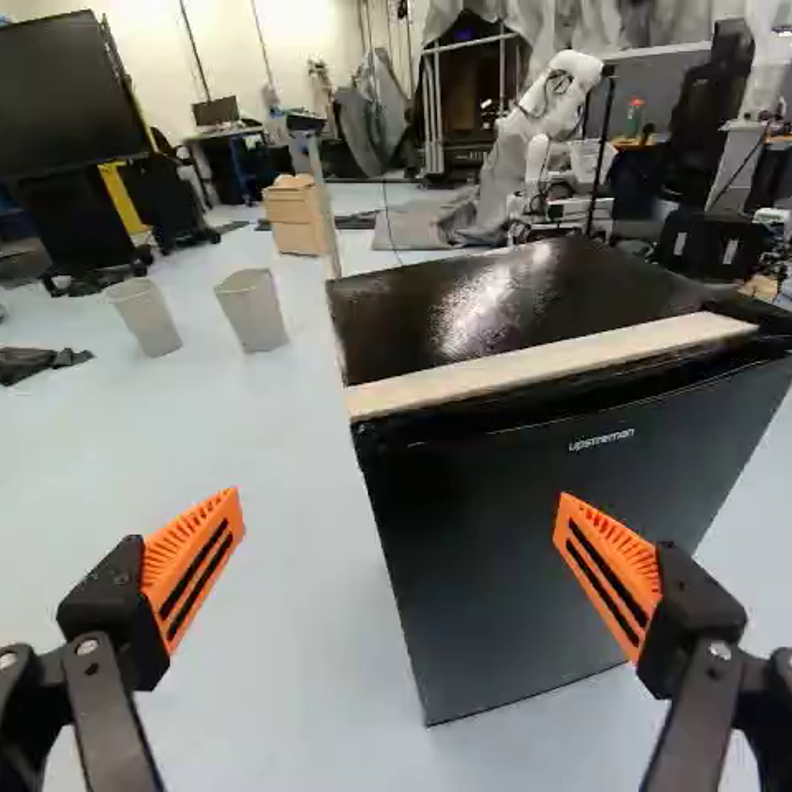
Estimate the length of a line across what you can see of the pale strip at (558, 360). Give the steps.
Actual span ≈ 42.4 cm
Edges: (347, 405), (742, 322)
Apparent span = sqrt((742 - 347)^2 + (405 - 322)^2) = 404 px
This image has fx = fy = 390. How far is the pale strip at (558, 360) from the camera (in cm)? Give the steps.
Depth = focal length * actual span / apparent span = 390 * 42.4 / 404 = 40.9 cm
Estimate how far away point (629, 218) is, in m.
2.392
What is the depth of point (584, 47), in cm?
286.7
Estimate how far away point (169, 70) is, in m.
5.147
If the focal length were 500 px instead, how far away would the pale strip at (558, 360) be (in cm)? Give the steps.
Depth = focal length * actual span / apparent span = 500 * 42.4 / 404 = 52.5 cm
